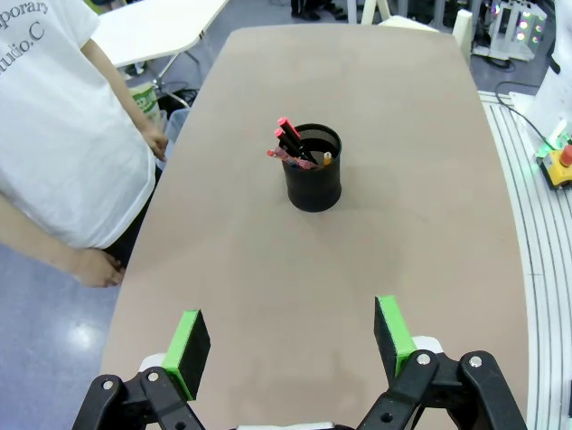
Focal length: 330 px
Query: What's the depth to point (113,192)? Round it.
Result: 0.60 m
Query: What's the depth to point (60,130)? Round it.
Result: 0.46 m
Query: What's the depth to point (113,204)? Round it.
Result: 0.61 m
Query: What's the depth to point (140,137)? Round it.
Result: 0.68 m
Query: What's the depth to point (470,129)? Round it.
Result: 0.53 m
